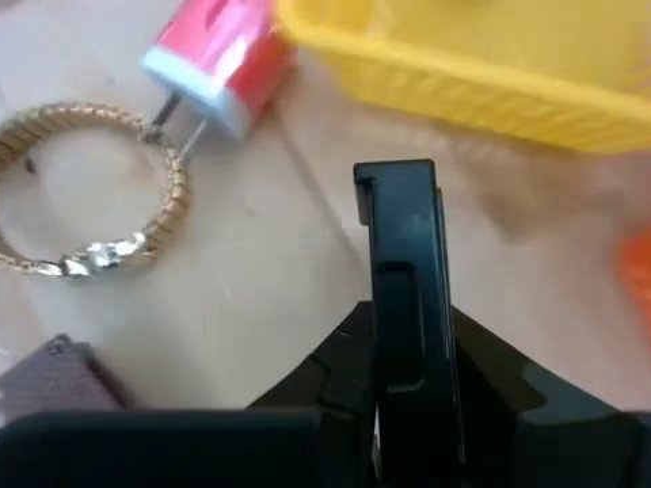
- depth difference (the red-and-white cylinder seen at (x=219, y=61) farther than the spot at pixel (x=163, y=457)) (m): 0.078
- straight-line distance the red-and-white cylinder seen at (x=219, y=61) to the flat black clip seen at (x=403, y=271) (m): 0.077
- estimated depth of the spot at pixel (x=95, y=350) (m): 0.139
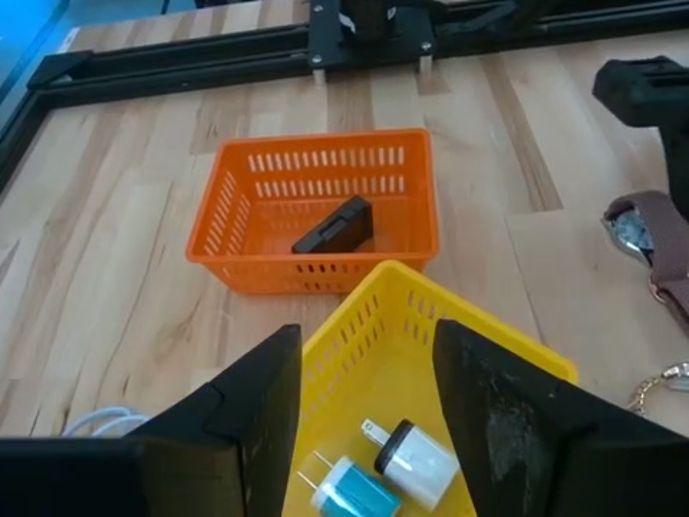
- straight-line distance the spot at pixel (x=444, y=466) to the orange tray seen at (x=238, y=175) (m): 0.246
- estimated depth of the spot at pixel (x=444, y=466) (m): 0.220
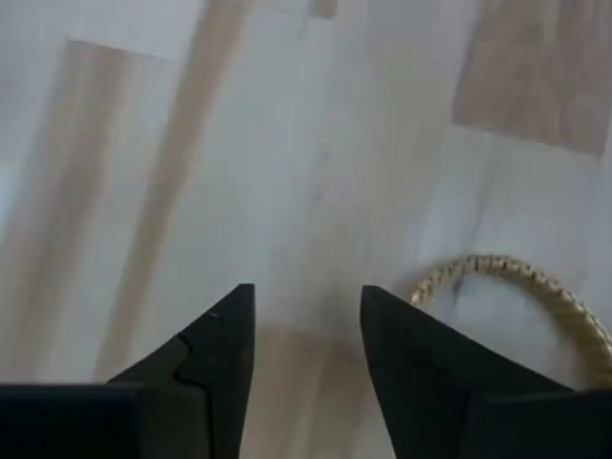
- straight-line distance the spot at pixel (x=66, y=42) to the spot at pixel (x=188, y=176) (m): 0.065
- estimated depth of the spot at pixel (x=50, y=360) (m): 0.121
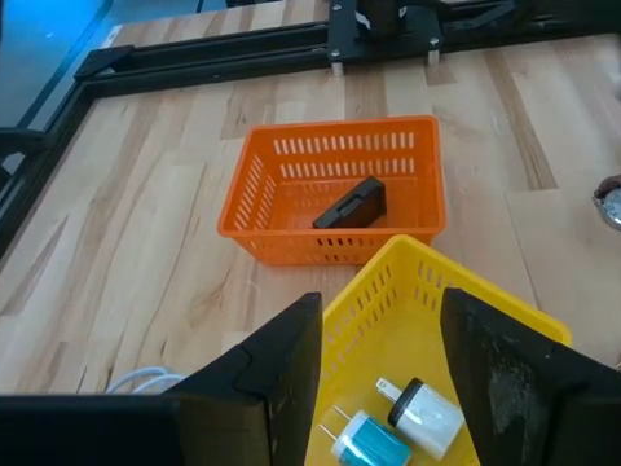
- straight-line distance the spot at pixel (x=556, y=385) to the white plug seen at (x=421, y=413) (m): 0.178
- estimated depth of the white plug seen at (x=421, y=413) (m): 0.217
